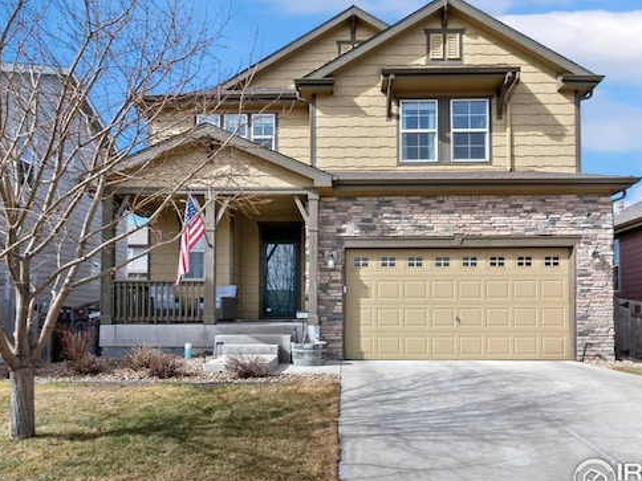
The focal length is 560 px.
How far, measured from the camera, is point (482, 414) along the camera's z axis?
717cm

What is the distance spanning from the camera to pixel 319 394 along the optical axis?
804 centimetres

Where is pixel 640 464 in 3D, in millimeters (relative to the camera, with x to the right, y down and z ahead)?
(2970, 2089, 5244)

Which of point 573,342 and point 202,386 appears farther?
point 573,342

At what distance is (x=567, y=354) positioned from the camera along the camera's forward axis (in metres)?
12.1

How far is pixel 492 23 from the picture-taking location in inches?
527

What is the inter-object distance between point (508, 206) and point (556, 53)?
3.96m

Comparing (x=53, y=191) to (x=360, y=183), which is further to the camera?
(x=360, y=183)

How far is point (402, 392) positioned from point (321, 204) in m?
5.18

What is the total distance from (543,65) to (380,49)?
386 cm

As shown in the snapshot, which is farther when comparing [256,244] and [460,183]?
[256,244]

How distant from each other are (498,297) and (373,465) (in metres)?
7.76

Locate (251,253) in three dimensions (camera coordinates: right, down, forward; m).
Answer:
(-1.82, 0.35, 14.58)

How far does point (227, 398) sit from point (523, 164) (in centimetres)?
892

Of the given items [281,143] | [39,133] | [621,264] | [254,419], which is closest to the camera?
[254,419]

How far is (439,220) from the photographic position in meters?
12.3

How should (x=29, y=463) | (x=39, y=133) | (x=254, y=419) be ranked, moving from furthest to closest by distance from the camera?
(x=39, y=133)
(x=254, y=419)
(x=29, y=463)

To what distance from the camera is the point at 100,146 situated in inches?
244

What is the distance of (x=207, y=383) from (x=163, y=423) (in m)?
2.30

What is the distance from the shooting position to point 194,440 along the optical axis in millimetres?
5855

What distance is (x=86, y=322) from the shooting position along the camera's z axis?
524 inches

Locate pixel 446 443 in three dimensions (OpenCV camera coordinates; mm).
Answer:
(1320, 2140, 5903)

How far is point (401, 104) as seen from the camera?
13.4 m
